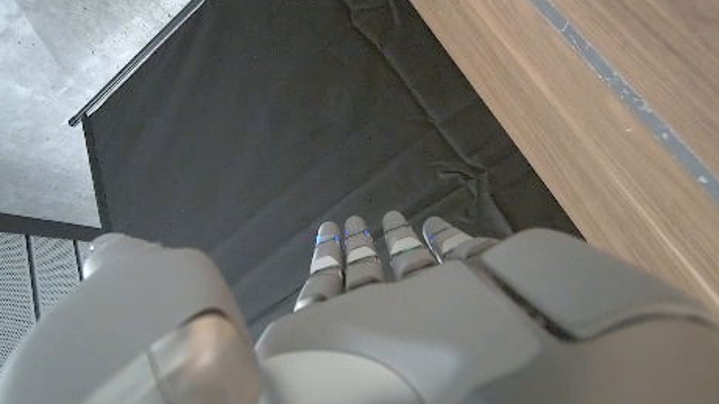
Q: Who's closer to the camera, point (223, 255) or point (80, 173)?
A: point (223, 255)
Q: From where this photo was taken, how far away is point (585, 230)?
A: 51.9 cm
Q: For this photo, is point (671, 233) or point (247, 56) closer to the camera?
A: point (671, 233)
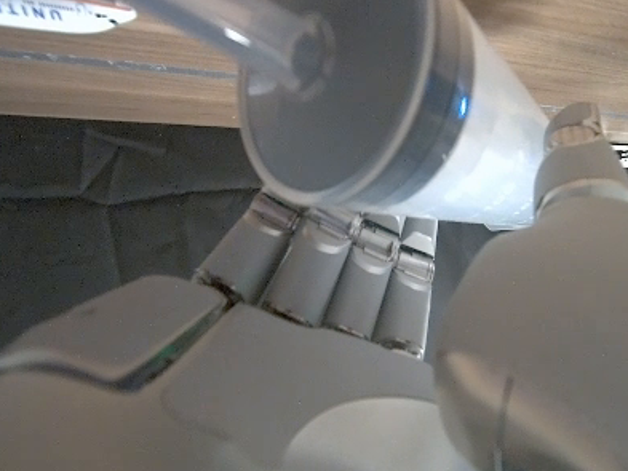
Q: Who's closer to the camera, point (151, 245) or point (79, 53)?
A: point (79, 53)
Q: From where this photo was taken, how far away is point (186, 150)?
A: 57.1 cm
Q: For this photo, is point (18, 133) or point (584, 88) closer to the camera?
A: point (584, 88)
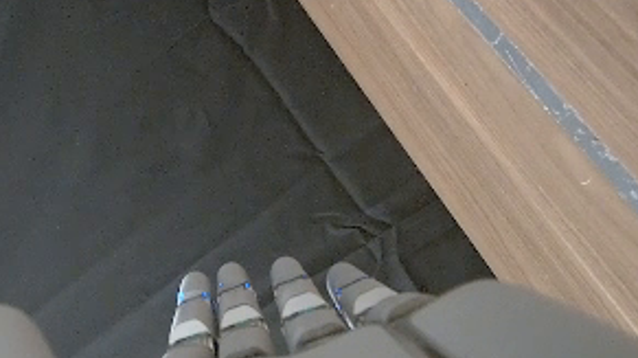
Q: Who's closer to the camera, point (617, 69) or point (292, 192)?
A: point (617, 69)
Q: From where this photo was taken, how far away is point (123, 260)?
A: 62.0 cm
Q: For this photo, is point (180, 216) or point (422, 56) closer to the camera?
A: point (422, 56)
